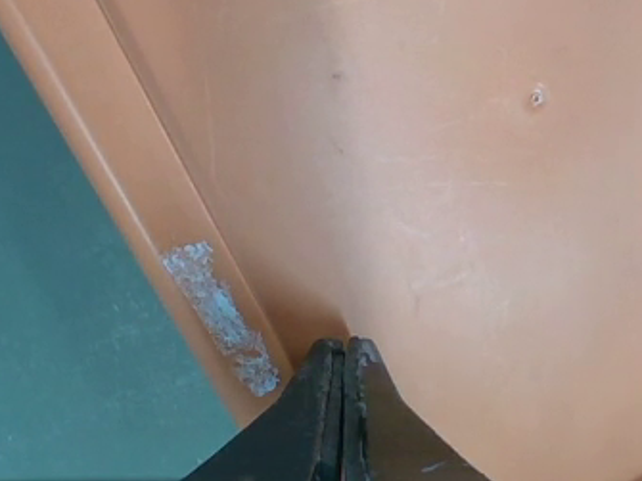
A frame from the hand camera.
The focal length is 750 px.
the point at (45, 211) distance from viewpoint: 262 mm
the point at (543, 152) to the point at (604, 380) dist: 56 mm
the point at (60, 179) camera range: 260 mm
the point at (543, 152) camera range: 143 mm
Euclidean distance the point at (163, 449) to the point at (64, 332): 65 mm
